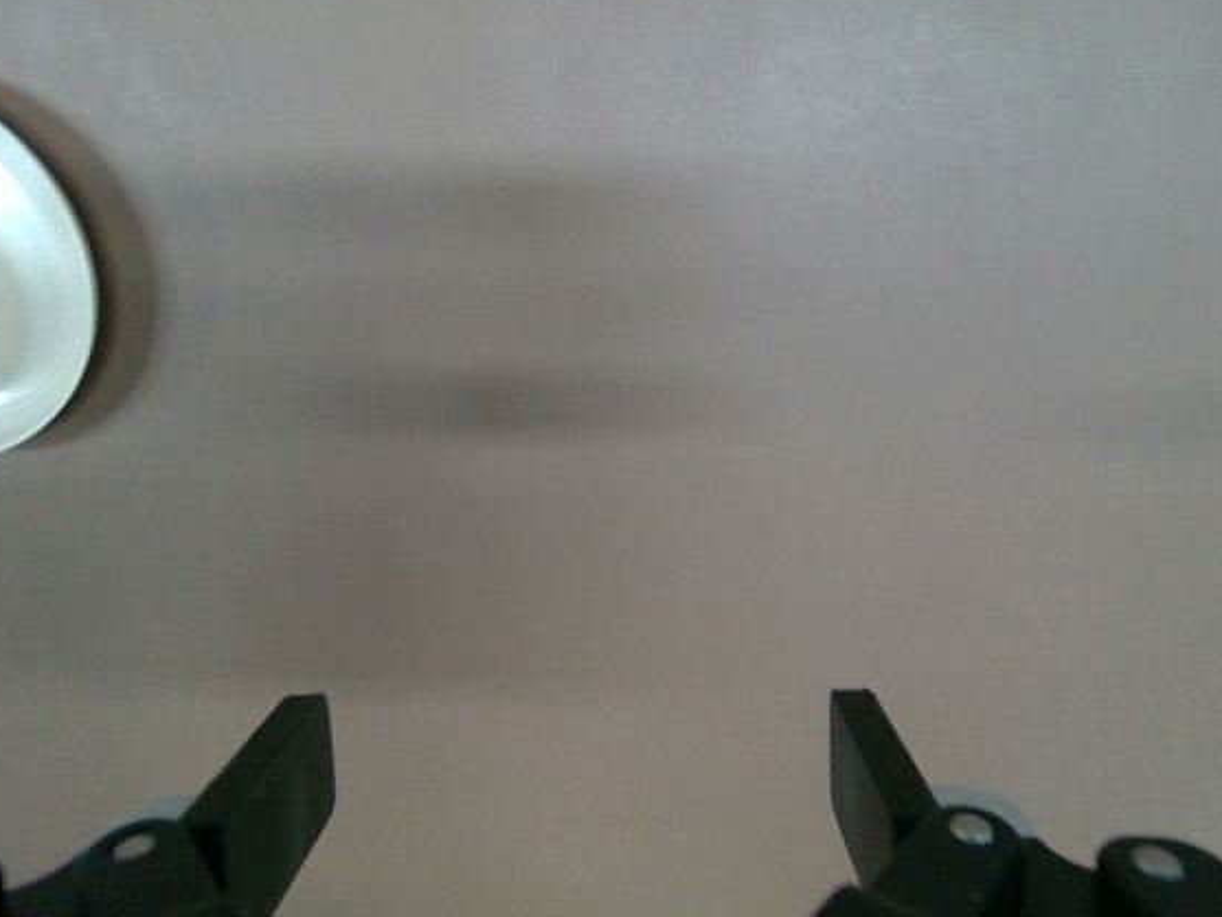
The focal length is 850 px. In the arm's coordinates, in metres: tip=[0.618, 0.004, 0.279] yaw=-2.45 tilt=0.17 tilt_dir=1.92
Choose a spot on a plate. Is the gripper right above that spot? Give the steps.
Plate: at (12, 257)
Going straight down, the gripper lands at: (642, 365)
Gap right in the picture ≈ -0.317 m
Gap up in the picture ≈ 0.058 m
Picture right, in the arm's axes = (cos(yaw), sin(yaw)) = (cos(-2.45), sin(-2.45)) = (-0.770, -0.638)
Picture up, in the arm's axes = (-sin(yaw), cos(yaw)) = (0.638, -0.770)
Move = gap right × picture right + gap up × picture up = -0.317 × (-0.770, -0.638) + 0.058 × (0.638, -0.770) = (0.281, 0.158) m
New position = tip + move = (0.618, 0.004) + (0.281, 0.158) = (0.899, 0.162) m
Length of the move = √(0.281² + 0.158²) = 0.322 m
Lined up (within 0.02 m)? 0.322 ≥ 0.02, so no
